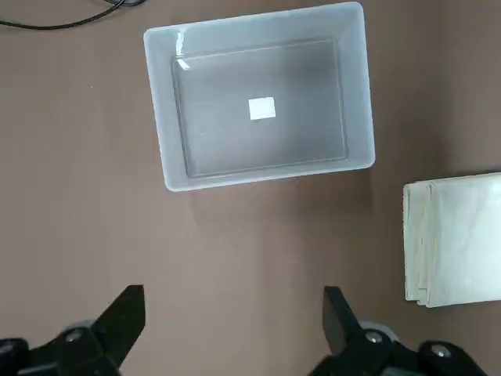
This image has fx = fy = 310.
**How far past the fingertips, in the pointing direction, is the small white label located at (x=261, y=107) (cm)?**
42.0 centimeters forward.

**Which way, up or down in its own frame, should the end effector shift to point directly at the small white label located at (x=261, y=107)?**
Up.

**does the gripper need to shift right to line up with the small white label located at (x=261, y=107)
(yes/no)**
Yes.

